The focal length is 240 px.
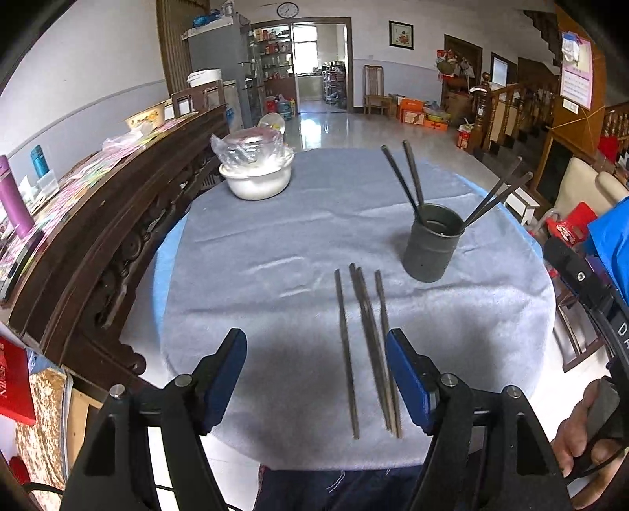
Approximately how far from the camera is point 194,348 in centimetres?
29.5

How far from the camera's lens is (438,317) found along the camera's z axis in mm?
314

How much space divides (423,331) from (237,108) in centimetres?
265.7

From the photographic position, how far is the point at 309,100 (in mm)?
4086

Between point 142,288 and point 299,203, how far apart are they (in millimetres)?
391

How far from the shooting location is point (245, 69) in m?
2.004

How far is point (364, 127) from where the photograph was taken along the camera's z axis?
10.024 ft

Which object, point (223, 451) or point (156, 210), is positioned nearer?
point (156, 210)

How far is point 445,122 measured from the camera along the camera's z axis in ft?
10.541

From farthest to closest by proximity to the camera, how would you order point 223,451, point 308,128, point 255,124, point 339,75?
1. point 339,75
2. point 308,128
3. point 255,124
4. point 223,451

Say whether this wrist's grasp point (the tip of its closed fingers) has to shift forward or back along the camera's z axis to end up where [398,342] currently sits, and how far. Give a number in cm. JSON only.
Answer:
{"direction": "back", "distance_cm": 3.1}

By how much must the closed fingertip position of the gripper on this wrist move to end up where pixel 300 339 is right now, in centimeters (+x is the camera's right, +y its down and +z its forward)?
(-1.7, 5.5, 17.4)

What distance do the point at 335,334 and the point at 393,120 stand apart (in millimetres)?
4401

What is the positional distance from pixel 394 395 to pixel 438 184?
1.892 ft

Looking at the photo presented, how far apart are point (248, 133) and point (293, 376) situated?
0.492 m

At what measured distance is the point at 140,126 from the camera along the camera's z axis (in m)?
0.500

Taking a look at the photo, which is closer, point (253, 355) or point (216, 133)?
point (253, 355)

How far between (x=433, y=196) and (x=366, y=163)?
0.791 ft

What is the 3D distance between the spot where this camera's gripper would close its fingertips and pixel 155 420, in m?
0.092

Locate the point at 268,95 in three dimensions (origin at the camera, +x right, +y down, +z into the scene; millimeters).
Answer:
(-797, -3078, 3396)

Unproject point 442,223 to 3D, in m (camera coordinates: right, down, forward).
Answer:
(0.206, -0.076, 0.344)

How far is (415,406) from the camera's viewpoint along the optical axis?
2.81 inches

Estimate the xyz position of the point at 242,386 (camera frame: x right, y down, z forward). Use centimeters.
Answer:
(-8.6, 14.0, 25.9)

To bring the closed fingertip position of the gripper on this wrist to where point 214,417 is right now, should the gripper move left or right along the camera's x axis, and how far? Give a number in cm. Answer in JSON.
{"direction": "left", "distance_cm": 3.4}

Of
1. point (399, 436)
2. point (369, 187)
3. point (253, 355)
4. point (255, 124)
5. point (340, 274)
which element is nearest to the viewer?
point (399, 436)

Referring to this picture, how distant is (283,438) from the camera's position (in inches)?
8.41

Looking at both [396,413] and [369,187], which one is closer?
[396,413]
